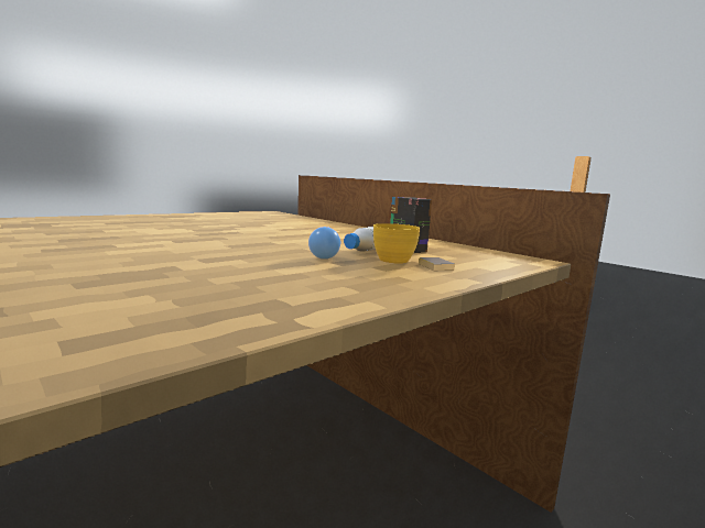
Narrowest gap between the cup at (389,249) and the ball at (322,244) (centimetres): 6.0
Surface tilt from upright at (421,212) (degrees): 0
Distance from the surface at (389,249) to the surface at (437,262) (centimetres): 8.5
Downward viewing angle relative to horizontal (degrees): 12
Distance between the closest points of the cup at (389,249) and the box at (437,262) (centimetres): 1.4
